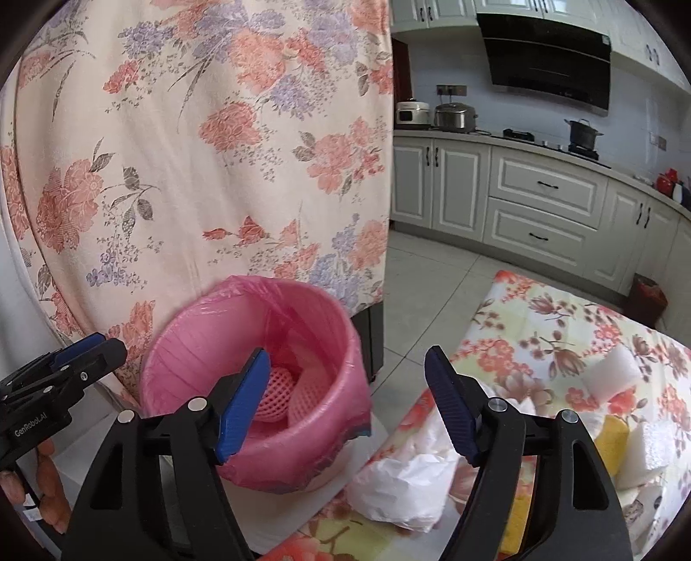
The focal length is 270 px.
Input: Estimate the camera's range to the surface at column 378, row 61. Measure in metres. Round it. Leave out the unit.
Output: 0.41
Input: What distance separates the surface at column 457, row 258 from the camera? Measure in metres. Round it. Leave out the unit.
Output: 1.64
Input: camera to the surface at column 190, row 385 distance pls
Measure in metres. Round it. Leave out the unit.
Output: 0.29
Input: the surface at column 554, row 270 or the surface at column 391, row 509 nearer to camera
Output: surface at column 391, row 509
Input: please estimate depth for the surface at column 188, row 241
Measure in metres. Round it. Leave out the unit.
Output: 0.31
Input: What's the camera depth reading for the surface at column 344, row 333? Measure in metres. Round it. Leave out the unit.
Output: 0.25
